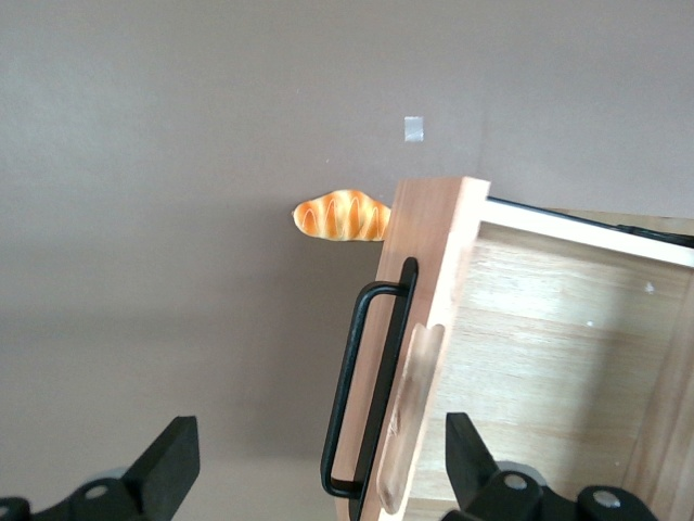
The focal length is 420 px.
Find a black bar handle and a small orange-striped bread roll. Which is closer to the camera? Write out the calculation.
Black bar handle: at (336, 487), depth ≈ 31.1 cm
Small orange-striped bread roll: at (345, 214), depth ≈ 50.3 cm
Comparison: 31.1 < 50.3
Closer to the camera: black bar handle
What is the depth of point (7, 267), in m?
0.487
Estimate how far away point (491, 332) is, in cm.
36.8
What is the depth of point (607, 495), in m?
0.094
